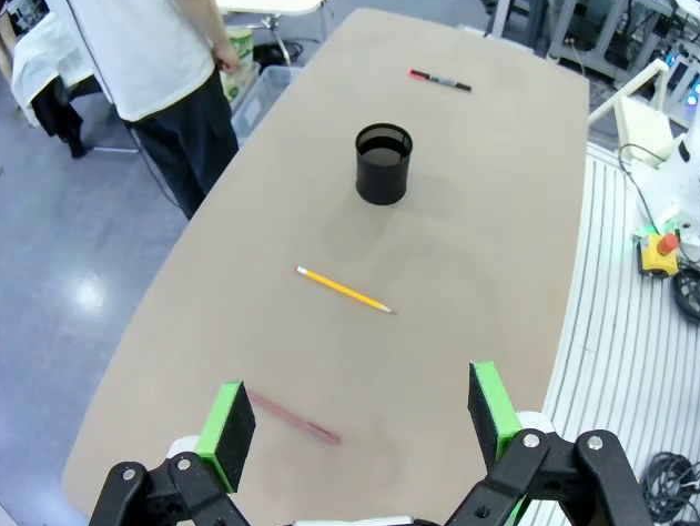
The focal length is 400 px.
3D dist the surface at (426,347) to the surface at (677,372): 59.1 cm
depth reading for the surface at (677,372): 61.4 cm
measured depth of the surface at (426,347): 53.2 cm
